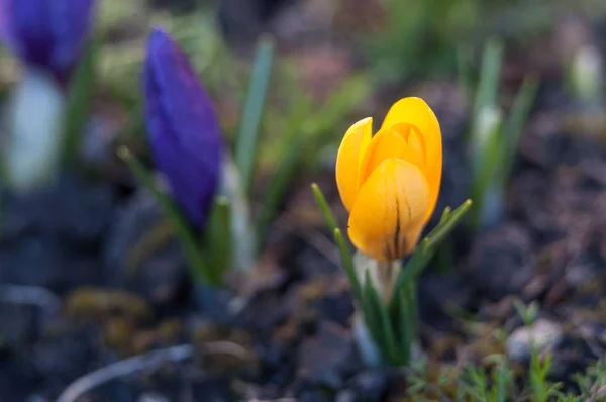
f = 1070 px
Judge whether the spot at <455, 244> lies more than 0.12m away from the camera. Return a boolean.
True

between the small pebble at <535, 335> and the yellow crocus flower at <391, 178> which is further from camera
The small pebble

